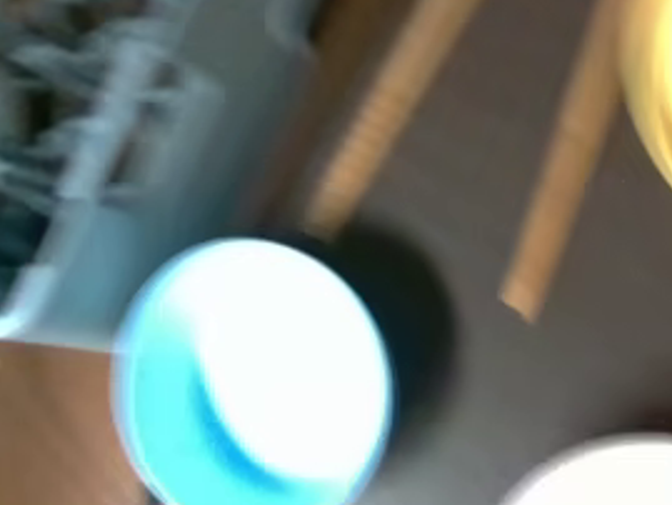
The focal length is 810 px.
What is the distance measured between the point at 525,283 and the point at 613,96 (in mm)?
80

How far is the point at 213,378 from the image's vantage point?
0.379 m

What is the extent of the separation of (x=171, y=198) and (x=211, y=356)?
0.080 metres

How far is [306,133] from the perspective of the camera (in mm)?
377

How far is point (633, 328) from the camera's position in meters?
0.320

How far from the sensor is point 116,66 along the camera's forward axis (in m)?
0.412

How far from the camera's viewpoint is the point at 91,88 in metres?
0.415

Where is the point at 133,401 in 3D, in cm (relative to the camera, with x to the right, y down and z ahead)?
(-8.9, 6.5, 34.6)

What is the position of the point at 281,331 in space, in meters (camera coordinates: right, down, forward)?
(-0.026, 0.036, 0.369)

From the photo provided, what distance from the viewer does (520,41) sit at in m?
0.349

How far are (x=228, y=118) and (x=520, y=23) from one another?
128 millimetres

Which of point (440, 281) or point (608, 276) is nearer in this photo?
point (608, 276)

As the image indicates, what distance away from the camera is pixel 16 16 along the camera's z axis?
0.437m

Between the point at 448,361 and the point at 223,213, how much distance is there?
12.4 centimetres

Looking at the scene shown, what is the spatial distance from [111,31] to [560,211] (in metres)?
0.240

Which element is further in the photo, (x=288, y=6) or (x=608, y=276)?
(x=288, y=6)

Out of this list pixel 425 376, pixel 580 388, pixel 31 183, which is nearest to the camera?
pixel 580 388

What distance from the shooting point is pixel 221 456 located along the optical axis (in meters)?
0.364

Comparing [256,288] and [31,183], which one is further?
[31,183]

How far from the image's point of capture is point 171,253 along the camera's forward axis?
1.198 feet

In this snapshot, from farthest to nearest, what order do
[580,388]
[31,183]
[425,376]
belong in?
[31,183]
[425,376]
[580,388]

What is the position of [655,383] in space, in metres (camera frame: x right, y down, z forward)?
(0.120, 0.050, 0.315)

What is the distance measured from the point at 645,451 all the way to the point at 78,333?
0.742 feet
